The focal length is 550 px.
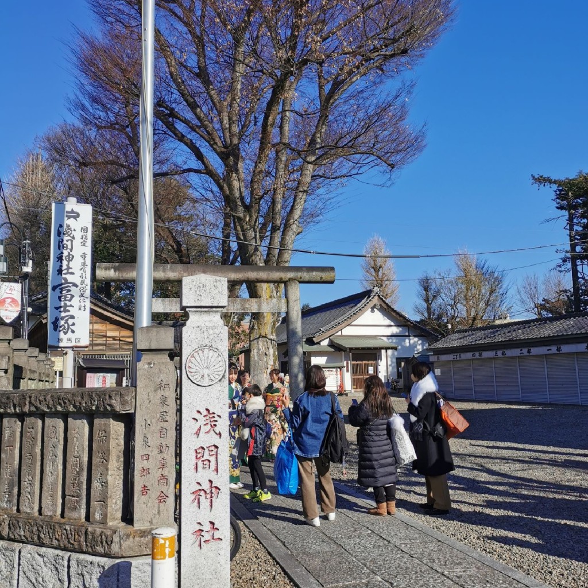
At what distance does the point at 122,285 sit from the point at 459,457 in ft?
81.2

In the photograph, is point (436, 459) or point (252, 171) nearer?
point (436, 459)

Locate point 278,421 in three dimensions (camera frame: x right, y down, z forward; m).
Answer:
(-0.27, 2.29, 9.95)

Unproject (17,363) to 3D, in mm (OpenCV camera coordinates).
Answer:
(-4060, 1016, 8109)

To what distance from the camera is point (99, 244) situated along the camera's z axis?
25.5 metres

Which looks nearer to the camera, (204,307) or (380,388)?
(204,307)

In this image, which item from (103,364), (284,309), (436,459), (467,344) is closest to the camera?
(436,459)

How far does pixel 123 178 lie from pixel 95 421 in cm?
1357

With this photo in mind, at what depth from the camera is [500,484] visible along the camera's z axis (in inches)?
335

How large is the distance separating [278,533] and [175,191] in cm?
1794

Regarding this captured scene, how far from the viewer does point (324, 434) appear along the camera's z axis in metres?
6.32

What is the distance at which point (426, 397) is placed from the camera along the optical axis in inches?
262

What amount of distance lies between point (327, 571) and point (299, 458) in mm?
1671

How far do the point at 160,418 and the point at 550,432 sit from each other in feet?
43.9

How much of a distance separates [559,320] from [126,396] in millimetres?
25137

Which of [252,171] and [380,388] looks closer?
[380,388]

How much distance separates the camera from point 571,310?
3588 centimetres

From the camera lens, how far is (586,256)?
28.0m

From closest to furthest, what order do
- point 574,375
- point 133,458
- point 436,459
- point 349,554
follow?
1. point 133,458
2. point 349,554
3. point 436,459
4. point 574,375

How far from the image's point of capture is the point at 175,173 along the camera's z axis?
15320 millimetres

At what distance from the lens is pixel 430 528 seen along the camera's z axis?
5930 millimetres

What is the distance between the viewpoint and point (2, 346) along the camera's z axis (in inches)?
273

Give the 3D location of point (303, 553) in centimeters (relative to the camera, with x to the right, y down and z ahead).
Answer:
(9, 244, 519)
